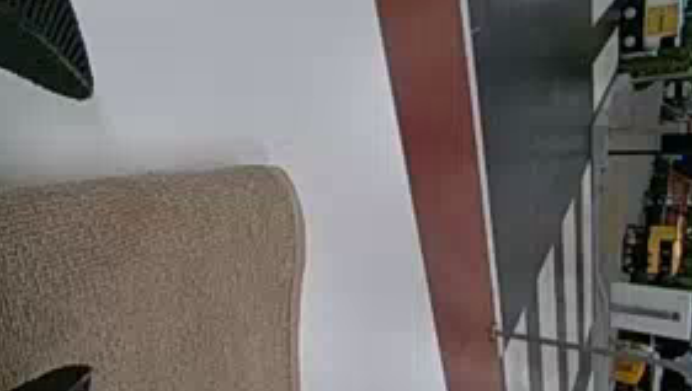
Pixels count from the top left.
In camera coordinates, the spot at pixel (x=148, y=121) has a depth of 23.8 cm.
The distance between the camera and the spot at pixel (x=62, y=274) comes out to 18.4 cm.
Judging by eye, the spot at pixel (x=114, y=114) is 22.3 cm from the camera.
